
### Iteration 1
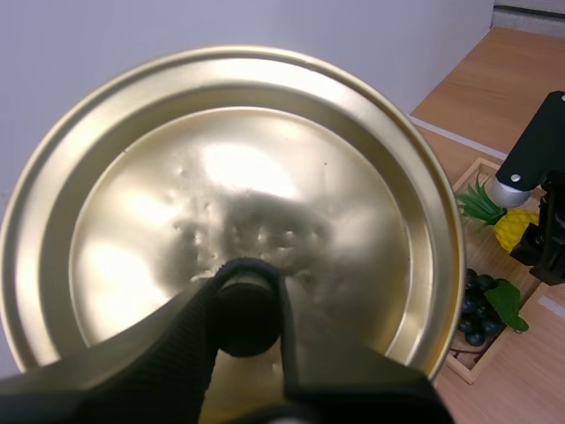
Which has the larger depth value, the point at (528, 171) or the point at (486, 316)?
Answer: point at (486, 316)

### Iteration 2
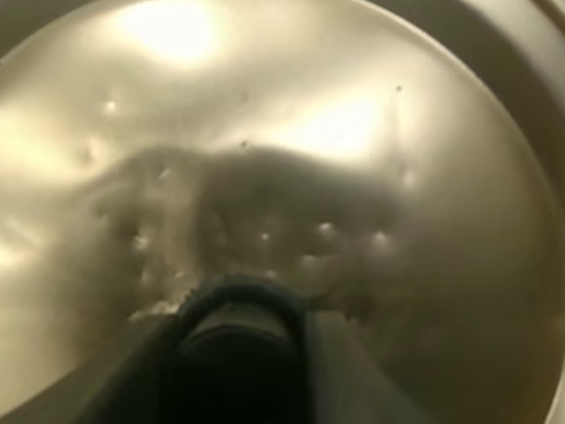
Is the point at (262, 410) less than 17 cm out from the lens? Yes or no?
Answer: Yes
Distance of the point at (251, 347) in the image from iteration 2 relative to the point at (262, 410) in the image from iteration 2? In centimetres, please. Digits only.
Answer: 1.1
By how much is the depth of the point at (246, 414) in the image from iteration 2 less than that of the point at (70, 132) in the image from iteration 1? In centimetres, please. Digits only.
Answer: 3.9

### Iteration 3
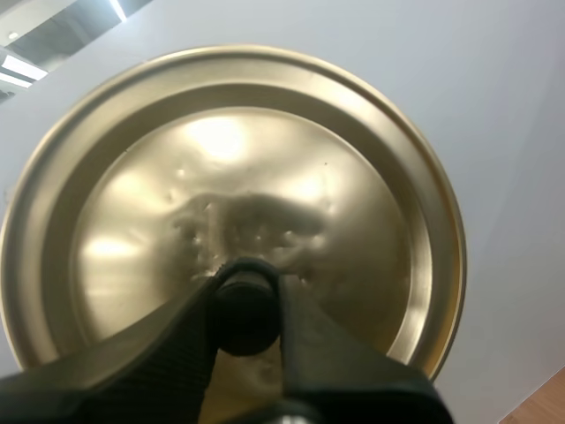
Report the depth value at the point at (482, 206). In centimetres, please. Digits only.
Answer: 46.7
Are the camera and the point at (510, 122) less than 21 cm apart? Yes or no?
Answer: No
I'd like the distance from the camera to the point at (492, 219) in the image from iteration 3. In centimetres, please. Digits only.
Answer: 47.6
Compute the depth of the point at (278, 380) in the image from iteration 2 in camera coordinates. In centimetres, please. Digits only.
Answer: 11.4
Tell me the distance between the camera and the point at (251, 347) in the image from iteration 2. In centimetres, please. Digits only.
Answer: 11.3
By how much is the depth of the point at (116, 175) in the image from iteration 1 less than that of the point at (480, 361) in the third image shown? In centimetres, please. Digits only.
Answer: 36.2
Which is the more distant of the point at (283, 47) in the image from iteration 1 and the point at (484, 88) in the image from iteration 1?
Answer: point at (484, 88) in the image from iteration 1
